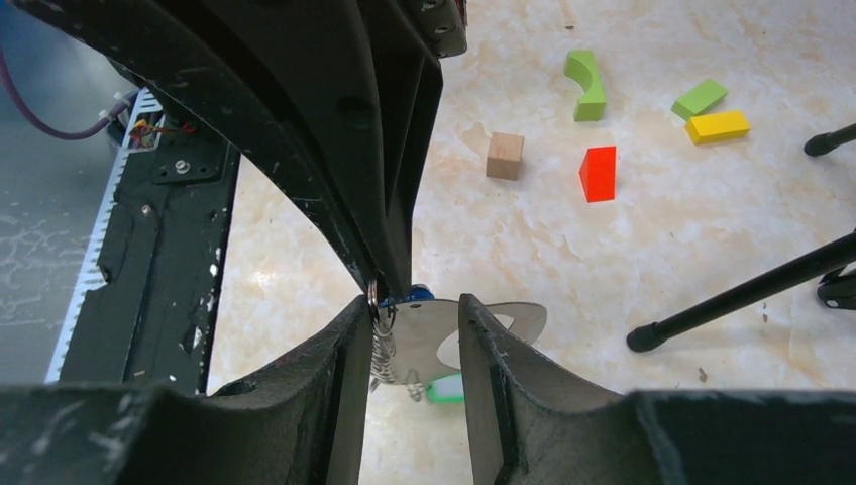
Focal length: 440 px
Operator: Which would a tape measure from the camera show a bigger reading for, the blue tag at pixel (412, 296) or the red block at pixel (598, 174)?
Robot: the red block
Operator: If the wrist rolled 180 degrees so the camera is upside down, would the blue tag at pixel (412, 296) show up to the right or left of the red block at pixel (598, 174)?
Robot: right
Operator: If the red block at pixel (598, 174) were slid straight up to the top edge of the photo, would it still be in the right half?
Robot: yes
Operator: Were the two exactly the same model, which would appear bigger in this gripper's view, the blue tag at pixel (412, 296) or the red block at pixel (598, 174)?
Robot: the blue tag
